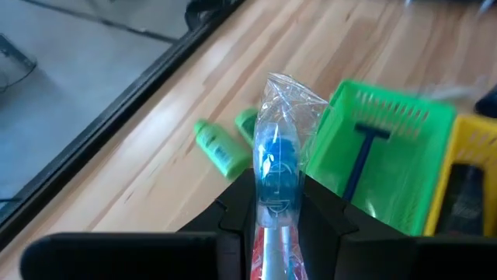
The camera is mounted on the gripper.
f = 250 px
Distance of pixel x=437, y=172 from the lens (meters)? Roughly 0.212 m from the viewpoint.
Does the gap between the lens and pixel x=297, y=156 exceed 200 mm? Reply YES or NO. NO
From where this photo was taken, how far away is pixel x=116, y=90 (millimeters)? Its depth is about 1923 mm.
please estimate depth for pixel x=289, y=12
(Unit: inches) 19.3 in or so.
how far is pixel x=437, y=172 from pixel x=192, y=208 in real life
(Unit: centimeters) Best guess: 25.2 cm.
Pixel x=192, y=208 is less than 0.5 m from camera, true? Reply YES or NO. YES
